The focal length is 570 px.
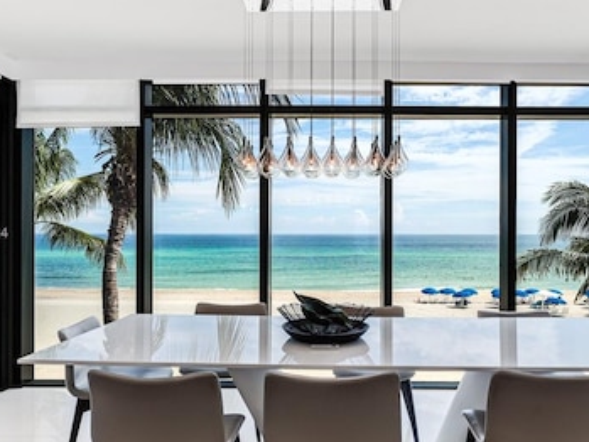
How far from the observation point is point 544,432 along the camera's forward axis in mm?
1962

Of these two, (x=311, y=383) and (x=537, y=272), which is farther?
(x=537, y=272)

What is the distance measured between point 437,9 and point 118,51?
91.6 inches

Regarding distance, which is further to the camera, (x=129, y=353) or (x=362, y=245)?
(x=362, y=245)

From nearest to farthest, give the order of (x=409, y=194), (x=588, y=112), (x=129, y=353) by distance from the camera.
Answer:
(x=129, y=353) < (x=588, y=112) < (x=409, y=194)

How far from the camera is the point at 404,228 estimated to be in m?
4.67

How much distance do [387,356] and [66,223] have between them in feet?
11.6

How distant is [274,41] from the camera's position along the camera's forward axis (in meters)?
3.99

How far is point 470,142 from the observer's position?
5.18 meters

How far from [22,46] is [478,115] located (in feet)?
11.2

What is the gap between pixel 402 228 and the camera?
15.2 feet

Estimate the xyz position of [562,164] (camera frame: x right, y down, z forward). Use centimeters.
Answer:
(223, -47, 457)

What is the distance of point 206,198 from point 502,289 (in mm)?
2605

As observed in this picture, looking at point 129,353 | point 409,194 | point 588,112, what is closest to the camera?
point 129,353

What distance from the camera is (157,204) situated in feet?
16.0

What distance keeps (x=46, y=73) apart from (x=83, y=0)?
1.39m

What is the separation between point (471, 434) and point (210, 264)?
566cm

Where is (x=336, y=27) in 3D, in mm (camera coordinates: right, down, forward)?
(280, -1248, 3693)

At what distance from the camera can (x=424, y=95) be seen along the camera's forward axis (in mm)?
4492

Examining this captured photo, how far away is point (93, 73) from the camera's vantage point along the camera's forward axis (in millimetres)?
4520

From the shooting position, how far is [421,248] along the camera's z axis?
543cm

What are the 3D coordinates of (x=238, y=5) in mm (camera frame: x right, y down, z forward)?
(-318, -1257, 3381)
